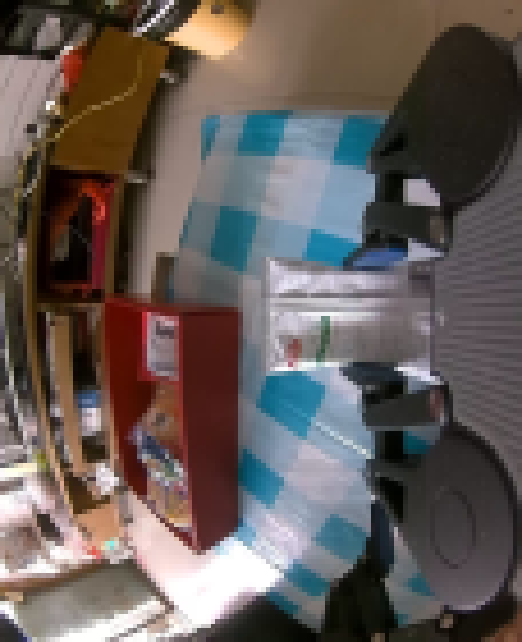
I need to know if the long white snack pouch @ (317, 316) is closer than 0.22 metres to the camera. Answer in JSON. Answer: {"result": true}
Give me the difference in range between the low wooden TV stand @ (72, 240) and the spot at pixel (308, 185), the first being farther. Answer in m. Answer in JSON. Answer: {"result_m": 0.507}
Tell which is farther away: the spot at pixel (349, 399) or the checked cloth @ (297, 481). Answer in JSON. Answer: {"result": "checked cloth @ (297, 481)"}
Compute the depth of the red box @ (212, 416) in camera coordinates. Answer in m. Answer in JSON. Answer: {"result_m": 0.258}
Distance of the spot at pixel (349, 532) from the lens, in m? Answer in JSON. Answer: {"result_m": 0.226}
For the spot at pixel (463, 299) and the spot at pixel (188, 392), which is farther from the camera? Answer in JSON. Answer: {"result": "spot at pixel (188, 392)"}
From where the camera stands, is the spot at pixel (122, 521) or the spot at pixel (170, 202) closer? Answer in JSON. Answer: {"result": "spot at pixel (170, 202)"}
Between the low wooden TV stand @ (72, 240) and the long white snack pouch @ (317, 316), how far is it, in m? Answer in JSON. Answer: {"result_m": 0.905}
